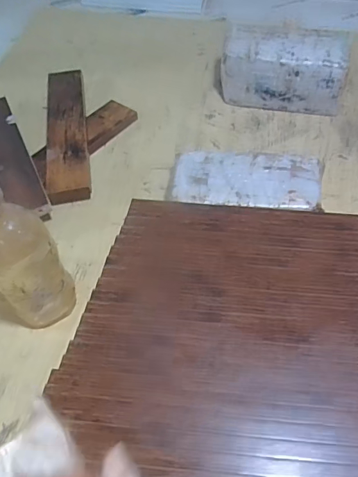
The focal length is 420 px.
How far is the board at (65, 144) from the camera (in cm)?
68.6
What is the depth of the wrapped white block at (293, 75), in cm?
74.1
